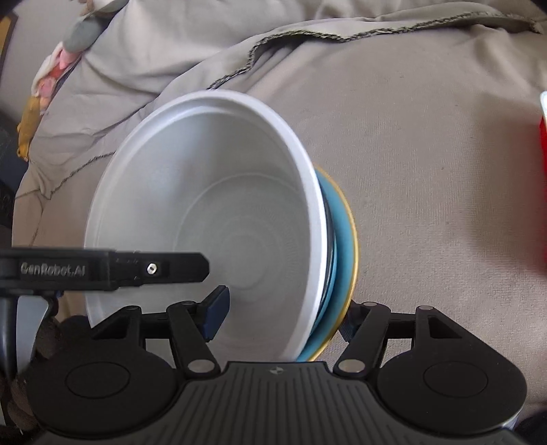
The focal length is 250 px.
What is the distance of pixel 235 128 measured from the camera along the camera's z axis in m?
0.11

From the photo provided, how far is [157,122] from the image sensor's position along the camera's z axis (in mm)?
109

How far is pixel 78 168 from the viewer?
681mm

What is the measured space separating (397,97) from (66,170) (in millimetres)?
1212

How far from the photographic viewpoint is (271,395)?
0.153 feet

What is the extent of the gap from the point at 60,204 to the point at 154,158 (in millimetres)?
908

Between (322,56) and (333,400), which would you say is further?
(322,56)

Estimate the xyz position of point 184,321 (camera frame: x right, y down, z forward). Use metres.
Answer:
(-0.030, 0.030, 0.077)

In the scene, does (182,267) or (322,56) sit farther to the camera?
(322,56)

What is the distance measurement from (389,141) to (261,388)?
0.693ft

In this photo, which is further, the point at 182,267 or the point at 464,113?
the point at 464,113

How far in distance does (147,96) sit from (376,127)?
0.59m

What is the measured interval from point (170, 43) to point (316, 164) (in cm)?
45.8

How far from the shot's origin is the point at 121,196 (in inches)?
4.86

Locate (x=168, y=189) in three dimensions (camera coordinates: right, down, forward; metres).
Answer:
(-0.062, -0.024, 0.134)

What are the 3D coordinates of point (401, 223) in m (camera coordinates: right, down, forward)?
(0.089, -0.006, 0.167)

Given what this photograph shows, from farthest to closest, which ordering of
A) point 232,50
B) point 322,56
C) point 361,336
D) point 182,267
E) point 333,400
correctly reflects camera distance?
point 232,50 → point 322,56 → point 182,267 → point 361,336 → point 333,400

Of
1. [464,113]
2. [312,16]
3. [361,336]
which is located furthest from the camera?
[312,16]

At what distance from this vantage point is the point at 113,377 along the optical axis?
0.04 metres

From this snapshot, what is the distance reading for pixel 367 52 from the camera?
10.15 inches

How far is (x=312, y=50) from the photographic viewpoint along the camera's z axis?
30.4cm

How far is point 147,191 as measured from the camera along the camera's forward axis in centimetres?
12.9

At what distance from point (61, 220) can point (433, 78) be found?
94.0 cm
